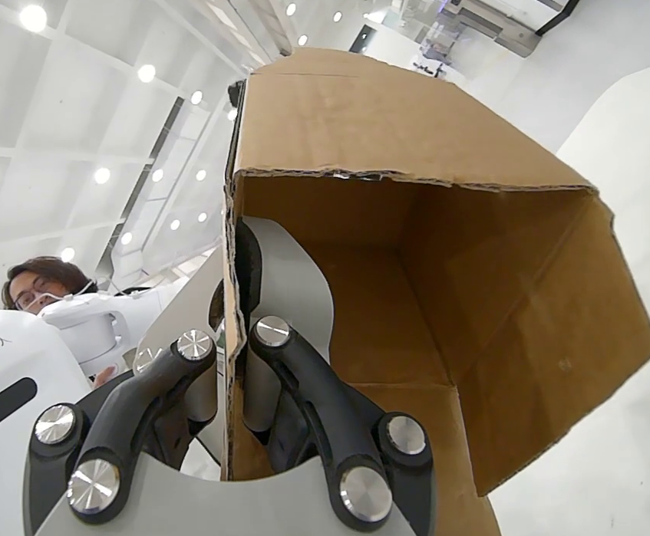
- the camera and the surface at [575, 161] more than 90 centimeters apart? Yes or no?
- No
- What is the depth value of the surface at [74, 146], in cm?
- 322.1 centimeters
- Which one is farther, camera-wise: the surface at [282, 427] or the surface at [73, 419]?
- The surface at [282, 427]
